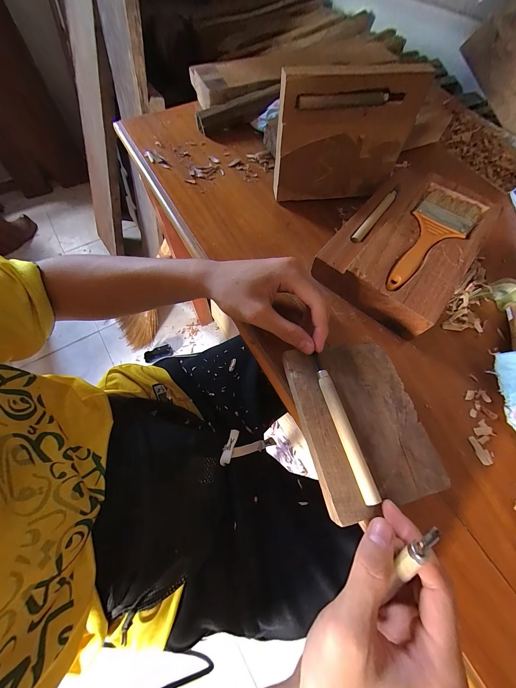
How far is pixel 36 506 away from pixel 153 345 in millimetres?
852

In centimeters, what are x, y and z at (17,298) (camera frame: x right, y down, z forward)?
(-25.1, -4.8, 25.7)

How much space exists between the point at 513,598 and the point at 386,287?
0.287m

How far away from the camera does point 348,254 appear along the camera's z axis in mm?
292

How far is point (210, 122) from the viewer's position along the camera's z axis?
42.3 centimetres

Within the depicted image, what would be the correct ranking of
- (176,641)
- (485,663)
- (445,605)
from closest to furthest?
(445,605)
(485,663)
(176,641)

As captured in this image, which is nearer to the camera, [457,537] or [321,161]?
[457,537]

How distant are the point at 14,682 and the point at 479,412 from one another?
433 mm

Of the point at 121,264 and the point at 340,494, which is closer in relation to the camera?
the point at 340,494

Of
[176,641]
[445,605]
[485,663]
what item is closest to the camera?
[445,605]

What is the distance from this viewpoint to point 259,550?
0.308m

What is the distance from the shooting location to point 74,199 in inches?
50.41

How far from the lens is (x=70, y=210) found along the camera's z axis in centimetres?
129.7

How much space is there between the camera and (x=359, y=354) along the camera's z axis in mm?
239

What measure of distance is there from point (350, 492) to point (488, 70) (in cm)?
102.1

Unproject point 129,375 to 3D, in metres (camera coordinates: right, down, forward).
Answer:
(-0.204, 0.050, 0.390)

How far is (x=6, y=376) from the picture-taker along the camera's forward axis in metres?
0.237

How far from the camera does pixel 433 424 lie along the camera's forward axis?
252mm

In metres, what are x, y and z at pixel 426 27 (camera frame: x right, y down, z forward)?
(0.670, -1.258, 0.973)

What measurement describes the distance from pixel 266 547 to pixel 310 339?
0.908ft

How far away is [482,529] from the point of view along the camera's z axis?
0.218 metres

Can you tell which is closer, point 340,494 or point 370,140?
point 340,494

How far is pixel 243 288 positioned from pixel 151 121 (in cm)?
46.9
